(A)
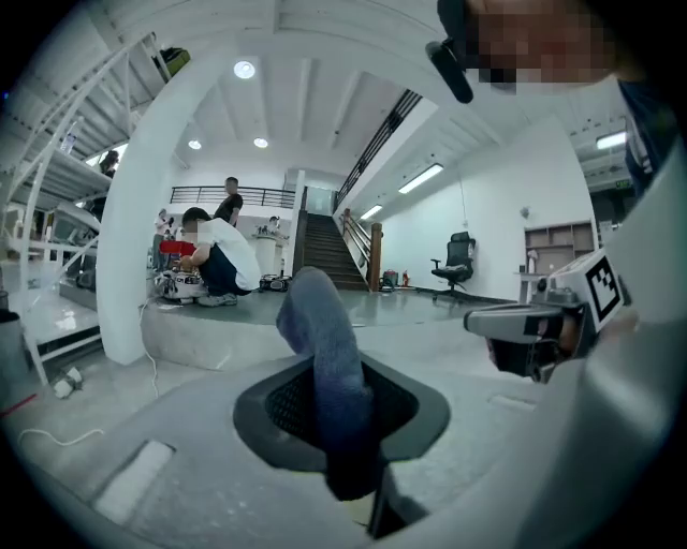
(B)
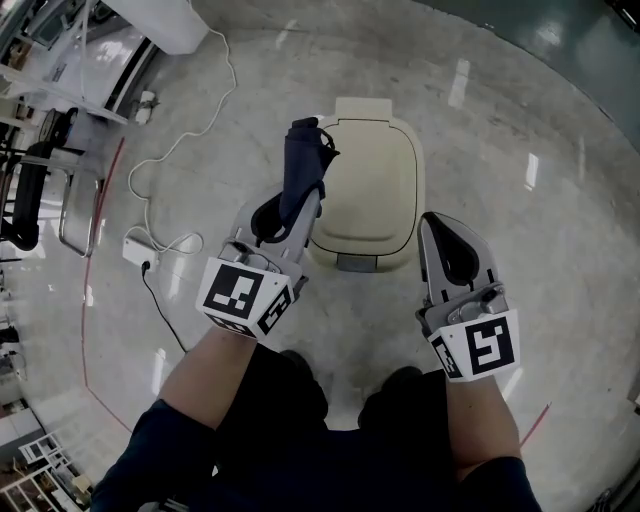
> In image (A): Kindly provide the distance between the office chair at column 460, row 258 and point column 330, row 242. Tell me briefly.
Just about 3.15 metres.
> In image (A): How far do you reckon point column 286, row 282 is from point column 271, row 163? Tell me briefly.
Around 6.77 metres.
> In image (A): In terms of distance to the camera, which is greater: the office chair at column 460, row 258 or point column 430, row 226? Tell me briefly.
point column 430, row 226
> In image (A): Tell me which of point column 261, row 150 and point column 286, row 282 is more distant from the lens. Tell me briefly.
Point column 261, row 150 is further.
